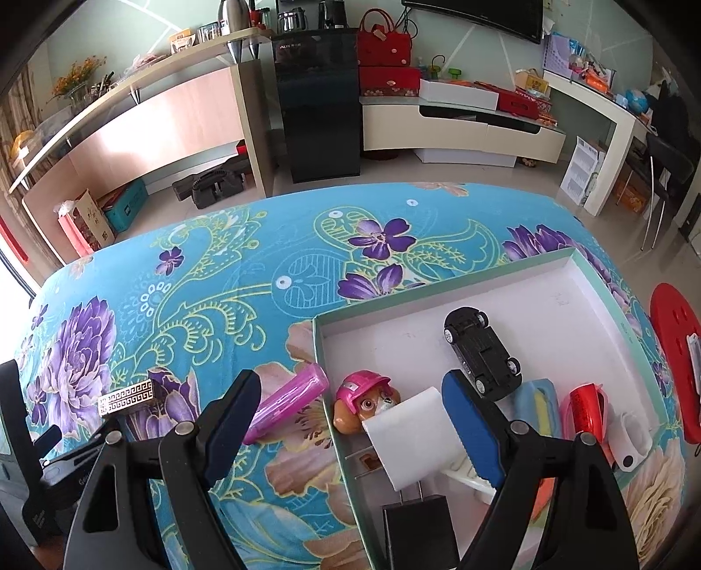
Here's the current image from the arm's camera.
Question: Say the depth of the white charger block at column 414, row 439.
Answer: 4.5 in.

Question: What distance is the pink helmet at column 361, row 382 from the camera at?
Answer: 6.0 in.

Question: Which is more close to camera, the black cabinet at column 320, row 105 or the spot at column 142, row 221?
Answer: The black cabinet at column 320, row 105.

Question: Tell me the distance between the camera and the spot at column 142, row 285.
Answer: 9.9 in.

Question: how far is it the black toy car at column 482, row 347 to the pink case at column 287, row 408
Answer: 5.5 in.

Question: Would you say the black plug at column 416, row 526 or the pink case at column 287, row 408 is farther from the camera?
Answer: The pink case.

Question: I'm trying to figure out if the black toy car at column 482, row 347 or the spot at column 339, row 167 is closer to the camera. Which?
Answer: The black toy car at column 482, row 347.

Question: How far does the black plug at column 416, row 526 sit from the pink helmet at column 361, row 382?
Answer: 3.8 in.

